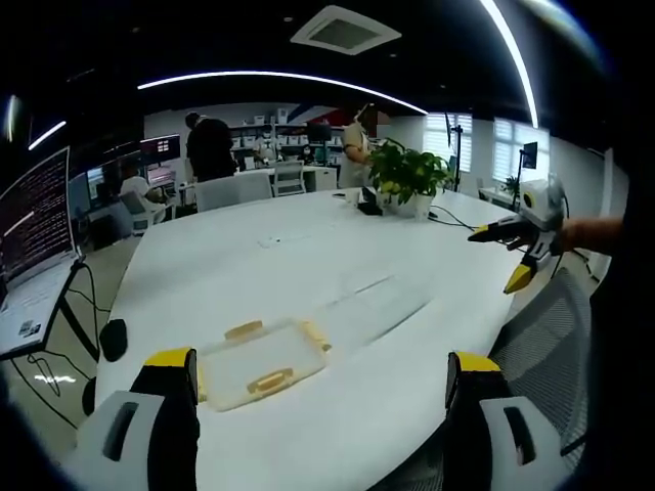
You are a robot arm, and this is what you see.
1. i need the depth for the point at (335, 339)
Reply in plain English.
Close to 0.312 m.
2. Could you estimate how far the lid at (261, 363) is from the camera? Reply in plain English.
0.264 m, roughly.
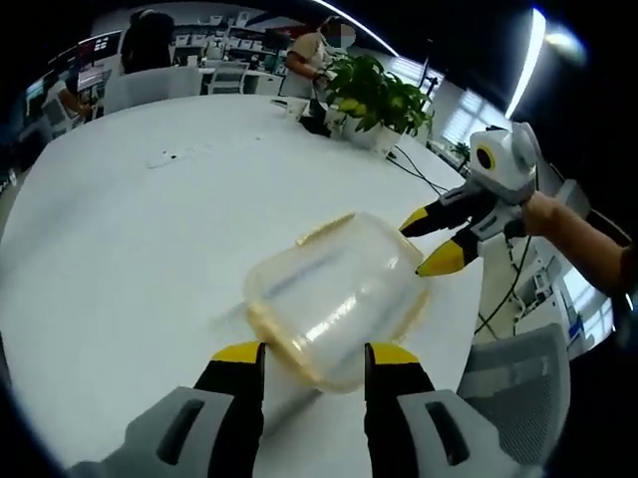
3. i need the depth for the point at (478, 298)
Reply in plain English.
Close to 0.341 m.
4. Could you estimate how far the potted plant at (379, 95) is from the camera? Reply in plain English.
0.494 m, roughly.
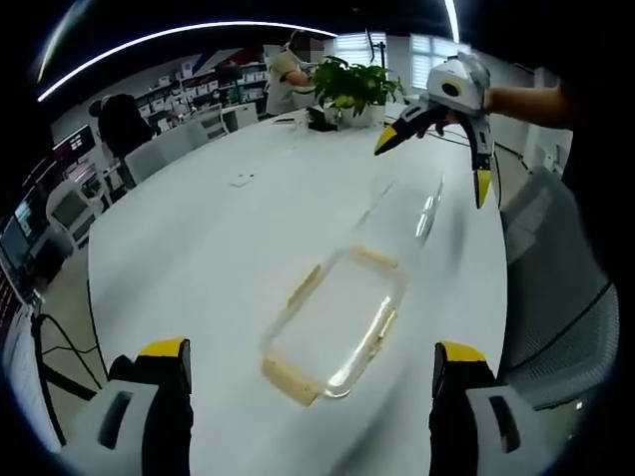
5. i need the depth for the point at (425, 210)
Reply in plain English.
Close to 0.362 m.
6. Could you estimate how far the white table at (198, 248) is from the camera? Reply in plain English.
0.323 m, roughly.
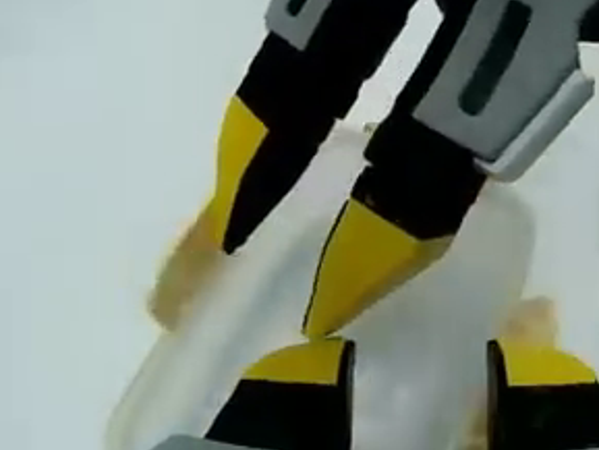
7. i need the depth for the yellow latch at (179, 285)
Reply in plain English.
Close to 0.232 m.
8. Could you estimate how far the point at (374, 208) is from the camera? Reply in plain English.
0.101 m, roughly.
